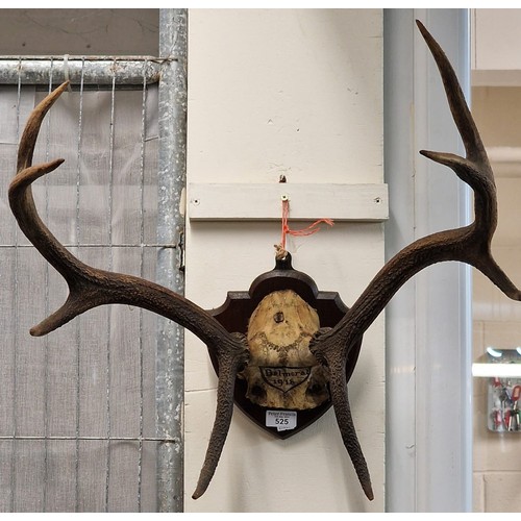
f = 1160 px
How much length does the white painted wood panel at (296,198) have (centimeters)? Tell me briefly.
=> Around 32 centimeters, longest side.
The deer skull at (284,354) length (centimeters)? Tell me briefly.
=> About 18 centimeters, I think.
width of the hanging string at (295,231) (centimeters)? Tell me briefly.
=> I'd put it at 9 centimeters.
